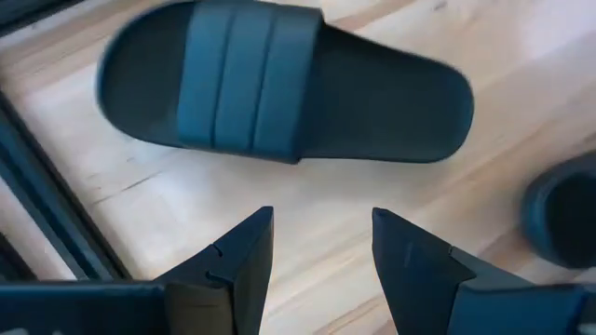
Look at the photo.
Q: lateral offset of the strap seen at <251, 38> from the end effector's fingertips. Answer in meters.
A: left by 0.038
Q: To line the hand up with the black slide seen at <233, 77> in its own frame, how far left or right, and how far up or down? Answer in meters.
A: left by 0.049, up by 0.046
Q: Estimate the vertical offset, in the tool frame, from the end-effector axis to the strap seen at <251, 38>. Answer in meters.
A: up by 0.067
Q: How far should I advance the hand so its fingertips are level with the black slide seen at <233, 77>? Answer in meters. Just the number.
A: 0.084
